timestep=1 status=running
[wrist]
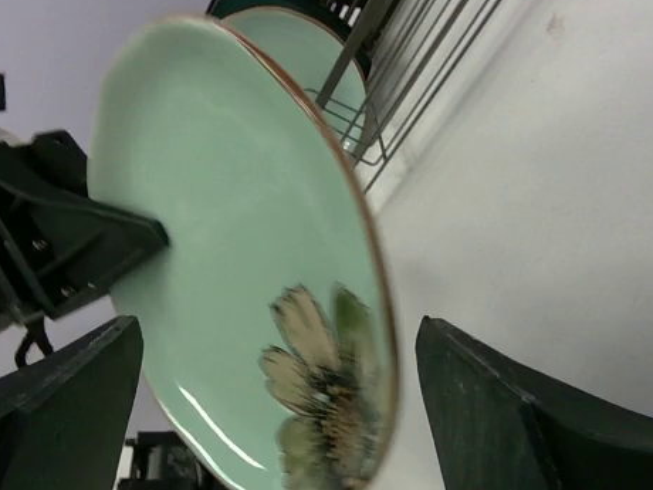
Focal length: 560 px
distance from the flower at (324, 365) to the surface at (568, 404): 11 cm
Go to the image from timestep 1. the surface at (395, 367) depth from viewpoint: 15 cm
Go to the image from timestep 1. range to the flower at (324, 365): 19 cm
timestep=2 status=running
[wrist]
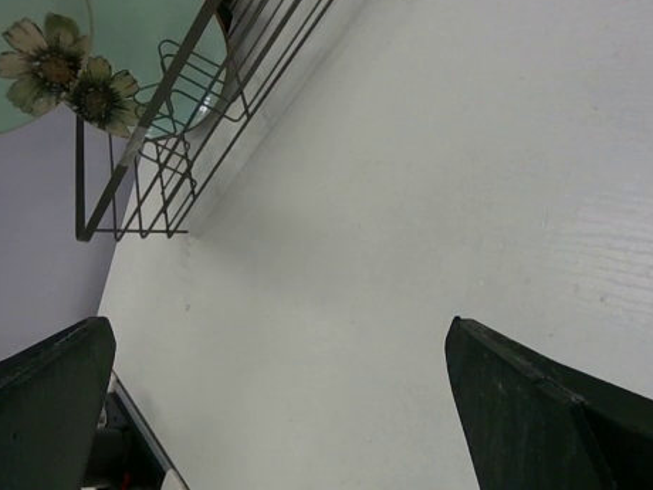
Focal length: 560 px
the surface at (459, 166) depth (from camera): 33 cm
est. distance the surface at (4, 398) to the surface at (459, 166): 28 cm
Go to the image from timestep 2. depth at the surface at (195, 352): 53 cm
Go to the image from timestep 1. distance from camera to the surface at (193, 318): 25 cm
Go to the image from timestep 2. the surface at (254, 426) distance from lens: 43 cm
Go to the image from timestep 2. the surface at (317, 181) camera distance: 43 cm
